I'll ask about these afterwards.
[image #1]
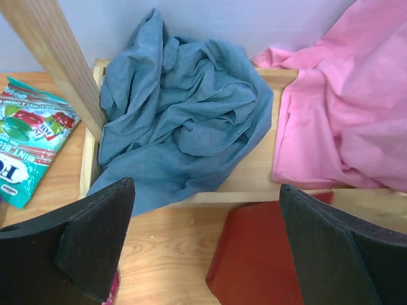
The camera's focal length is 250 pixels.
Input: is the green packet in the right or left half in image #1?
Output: left
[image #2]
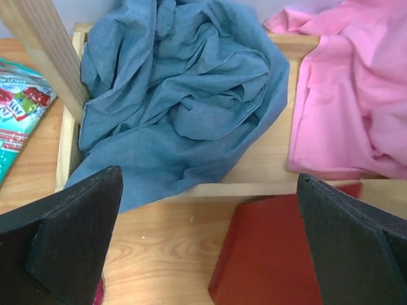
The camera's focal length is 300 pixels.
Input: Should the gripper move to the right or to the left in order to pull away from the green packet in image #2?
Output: right
